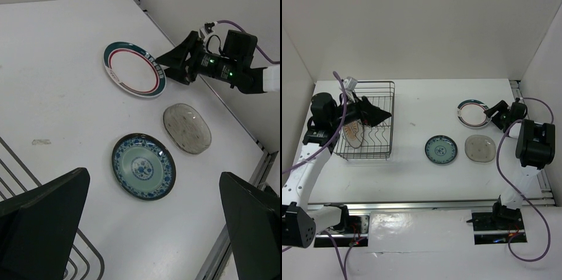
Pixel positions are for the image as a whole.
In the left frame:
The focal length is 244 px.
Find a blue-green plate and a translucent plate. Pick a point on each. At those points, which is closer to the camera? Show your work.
Blue-green plate: pixel (143, 166), depth ~ 52.0 cm
Translucent plate: pixel (186, 127), depth ~ 65.5 cm
Depths: 52.0 < 65.5
Closer: blue-green plate
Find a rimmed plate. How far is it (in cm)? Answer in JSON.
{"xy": [135, 68], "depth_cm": 64.9}
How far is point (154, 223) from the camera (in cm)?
47.8
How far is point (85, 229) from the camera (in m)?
0.404
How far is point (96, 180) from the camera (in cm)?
45.3
